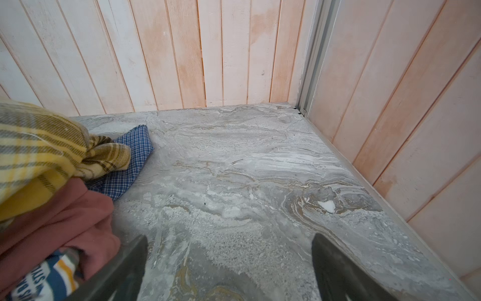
Measured from the gripper's fingertips, the farther of the yellow plaid cloth at 49,149 and the thin blue checked cloth at 112,184 is the thin blue checked cloth.
On the horizontal axis of the image, the gripper is positioned relative to the red cloth at 72,221 on the right.
Camera depth of the red cloth at 72,221 relative to the thin blue checked cloth at 112,184: closer.
